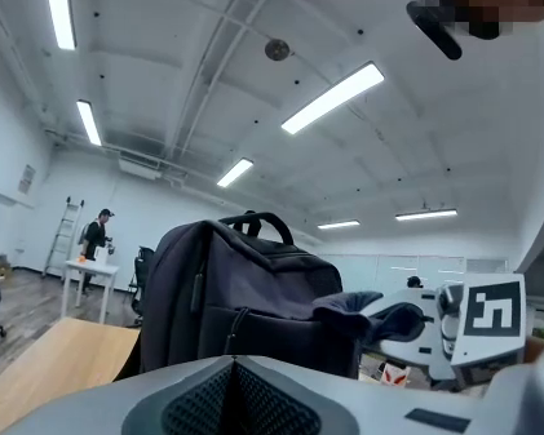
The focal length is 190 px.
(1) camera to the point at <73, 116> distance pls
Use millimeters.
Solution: around 2447mm
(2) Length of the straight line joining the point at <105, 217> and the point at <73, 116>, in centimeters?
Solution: around 212.1cm
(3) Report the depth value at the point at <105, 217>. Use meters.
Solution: around 2.808m
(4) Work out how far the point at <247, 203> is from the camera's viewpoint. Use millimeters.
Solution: around 5228mm
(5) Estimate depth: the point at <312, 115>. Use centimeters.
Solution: around 209.9cm
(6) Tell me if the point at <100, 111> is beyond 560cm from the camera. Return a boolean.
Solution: false
